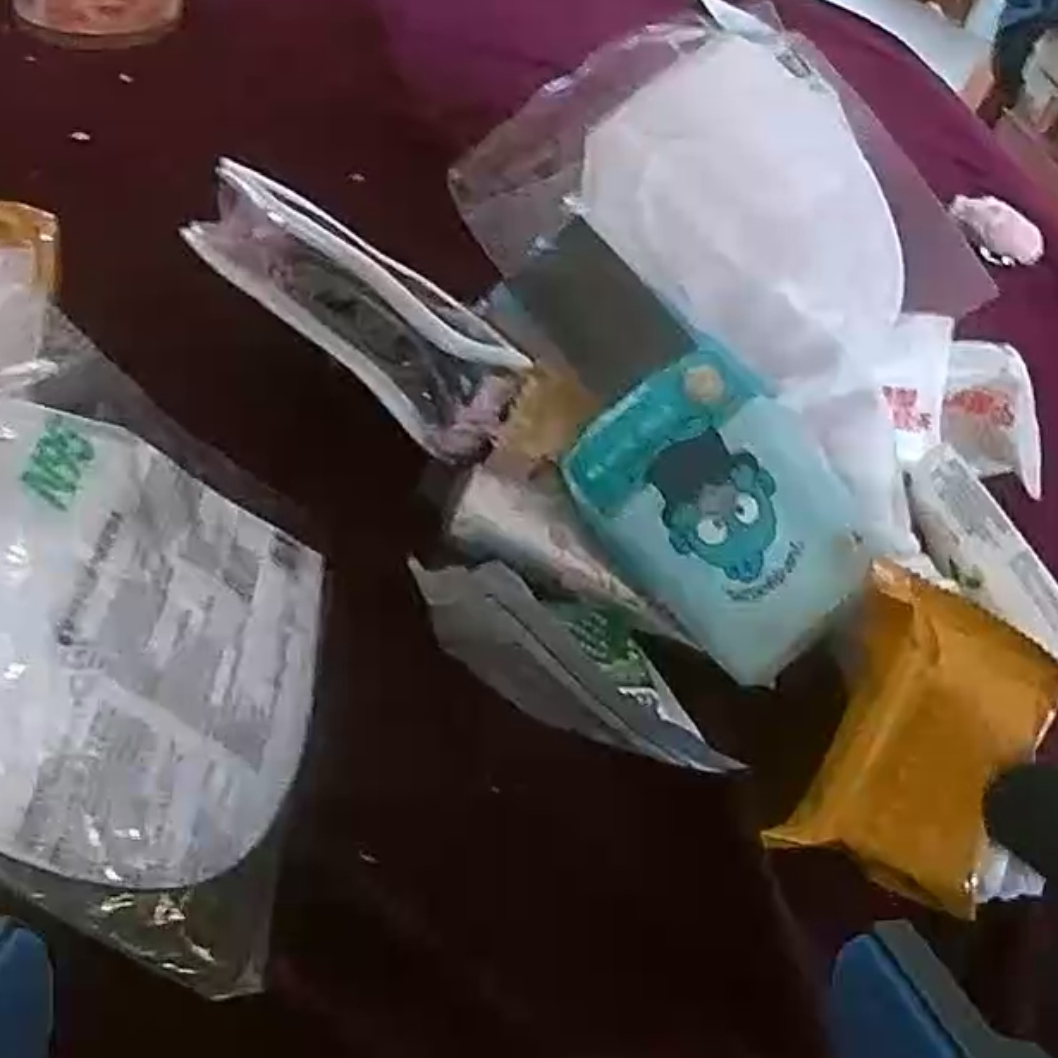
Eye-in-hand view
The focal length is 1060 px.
[request] If the yellow pouch were pushed sideways until it fit snugly against the teal tissue pack, which way would it travel in the photo, left or right?
[reply] left
[request] To put a marker next to the yellow pouch on the side farthest from the teal tissue pack, should it go on the right or left of the yellow pouch in the photo?
[reply] right
[request] Cropping away the upper part of the picture bit by bit, which of the yellow pouch or the teal tissue pack is the last to remain?
[reply] the yellow pouch
